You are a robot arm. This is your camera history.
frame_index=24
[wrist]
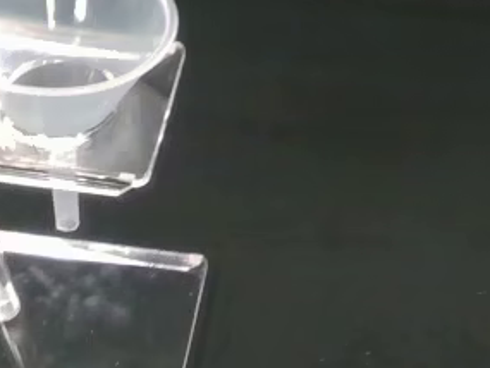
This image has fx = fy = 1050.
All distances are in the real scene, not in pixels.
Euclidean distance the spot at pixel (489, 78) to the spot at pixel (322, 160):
127 mm
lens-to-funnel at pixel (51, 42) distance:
417 mm
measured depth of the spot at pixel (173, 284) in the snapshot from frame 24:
566 mm
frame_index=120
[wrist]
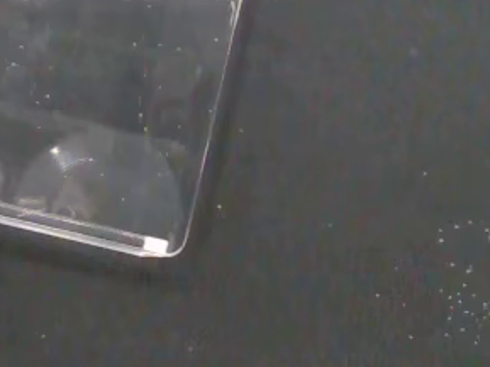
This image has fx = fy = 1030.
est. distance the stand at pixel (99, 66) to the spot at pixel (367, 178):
89 mm
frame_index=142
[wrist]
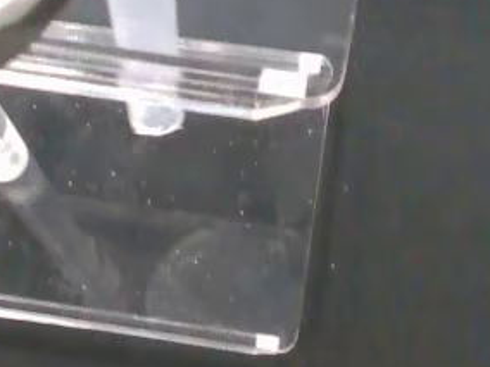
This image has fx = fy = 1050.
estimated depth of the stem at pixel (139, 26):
157 mm
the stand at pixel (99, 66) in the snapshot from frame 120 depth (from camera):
320 mm
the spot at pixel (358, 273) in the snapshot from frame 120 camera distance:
316 mm
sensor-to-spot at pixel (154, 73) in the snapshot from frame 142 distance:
158 mm
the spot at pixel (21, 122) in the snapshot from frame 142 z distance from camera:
340 mm
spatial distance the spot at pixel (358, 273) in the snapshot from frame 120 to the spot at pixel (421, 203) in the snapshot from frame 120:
29 mm
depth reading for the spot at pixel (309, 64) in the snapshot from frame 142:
152 mm
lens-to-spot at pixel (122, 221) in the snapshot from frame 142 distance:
330 mm
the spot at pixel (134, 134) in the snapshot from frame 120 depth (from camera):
317 mm
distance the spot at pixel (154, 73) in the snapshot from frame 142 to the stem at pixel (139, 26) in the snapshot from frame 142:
7 mm
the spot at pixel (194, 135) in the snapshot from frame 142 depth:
338 mm
